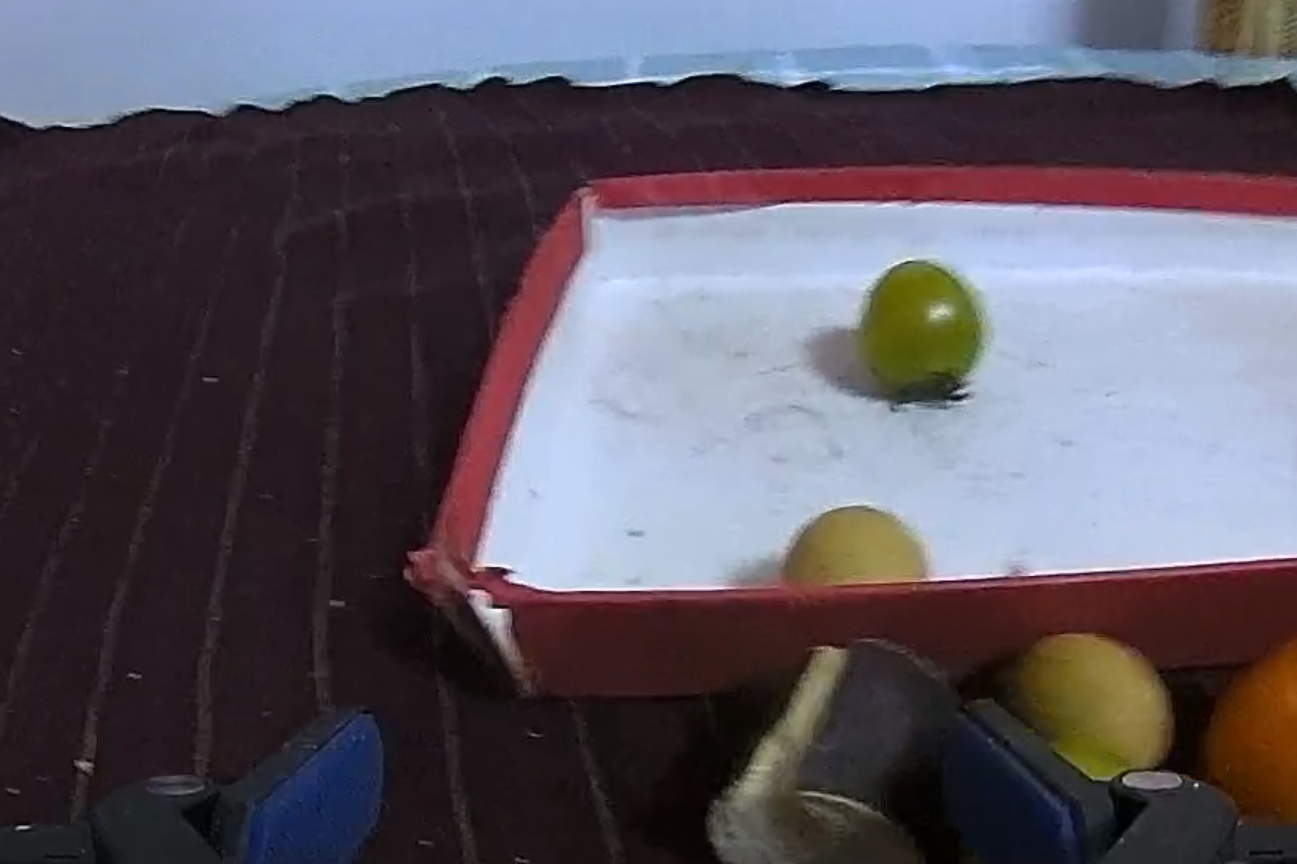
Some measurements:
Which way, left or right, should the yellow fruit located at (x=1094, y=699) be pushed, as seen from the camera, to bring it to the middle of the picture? Left.
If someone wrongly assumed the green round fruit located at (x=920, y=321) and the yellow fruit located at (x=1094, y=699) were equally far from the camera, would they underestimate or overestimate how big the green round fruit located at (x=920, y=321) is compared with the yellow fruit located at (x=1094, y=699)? Underestimate.
